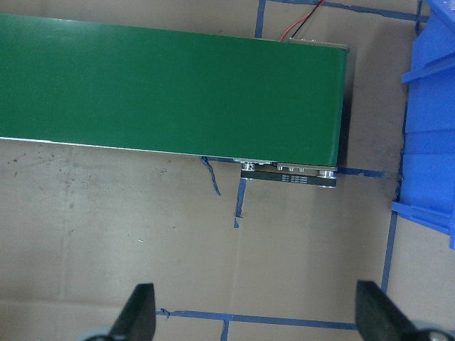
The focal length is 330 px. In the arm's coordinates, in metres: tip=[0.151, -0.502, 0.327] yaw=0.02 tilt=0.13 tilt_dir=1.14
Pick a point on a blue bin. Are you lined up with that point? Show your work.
Blue bin: at (427, 198)
Where the gripper would land: (225, 211)
Error right in the picture ≈ 0.260 m
Error up in the picture ≈ 0.018 m
Picture right, in the arm's axes = (cos(yaw), sin(yaw)) = (cos(0.02), sin(0.02)) = (1.000, 0.020)
Picture up, in the arm's axes = (-sin(yaw), cos(yaw)) = (-0.020, 1.000)
Move = error right * picture right + error up * picture up = 0.260 * (1.000, 0.020) + 0.018 * (-0.020, 1.000) = (0.260, 0.023) m
Target = tip + move = (0.151, -0.502) + (0.260, 0.023) = (0.411, -0.479) m
Distance to move = sqrt(0.260^2 + 0.023^2) = 0.261 m
Lined up (within 0.02 m)? 0.261 >= 0.02, so no
